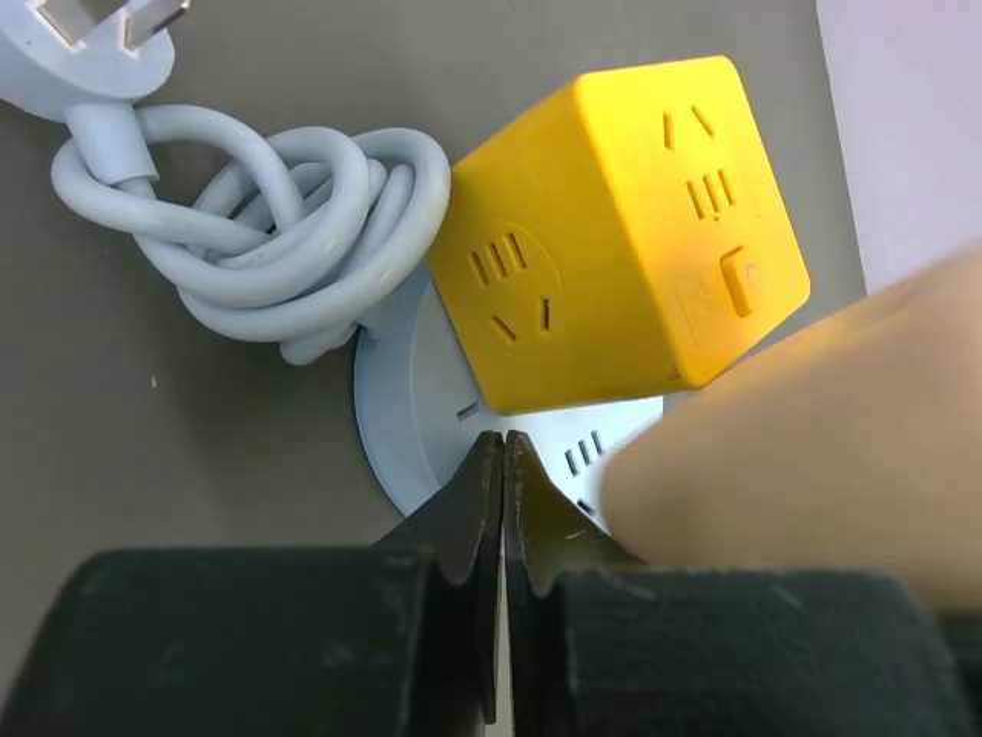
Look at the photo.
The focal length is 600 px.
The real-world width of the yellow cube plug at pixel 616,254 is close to 80 mm.
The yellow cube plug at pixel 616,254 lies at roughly 110 mm from the camera.
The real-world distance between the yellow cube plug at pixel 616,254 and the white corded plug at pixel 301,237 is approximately 58 mm.
